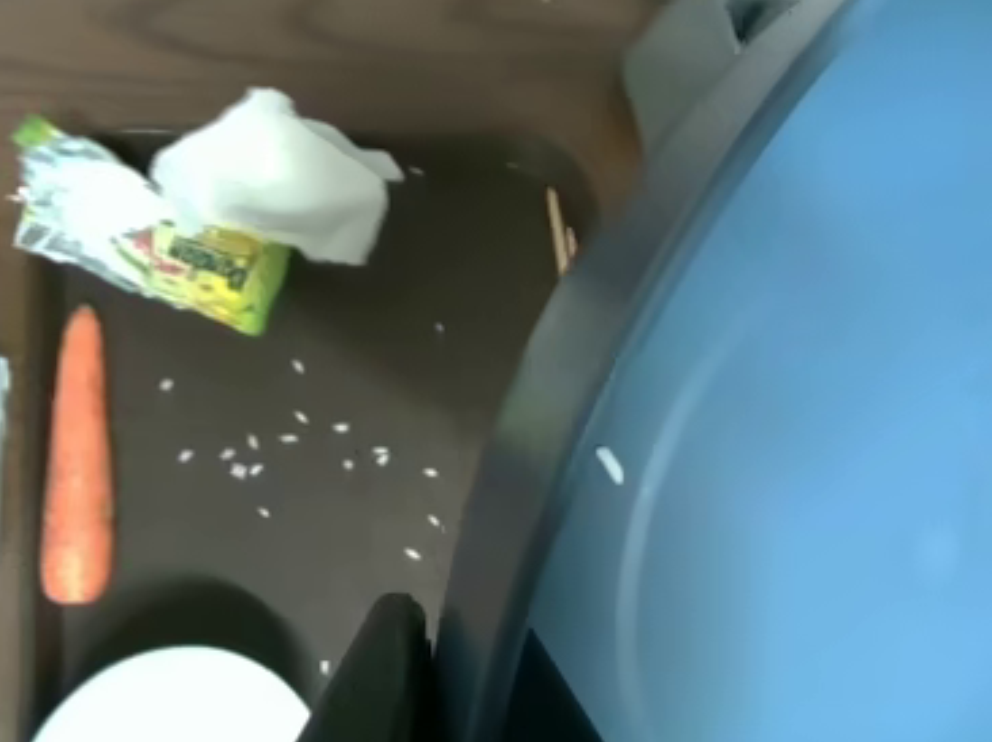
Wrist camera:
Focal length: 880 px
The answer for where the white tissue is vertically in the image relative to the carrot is up.
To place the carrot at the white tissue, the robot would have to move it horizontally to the right in the image.
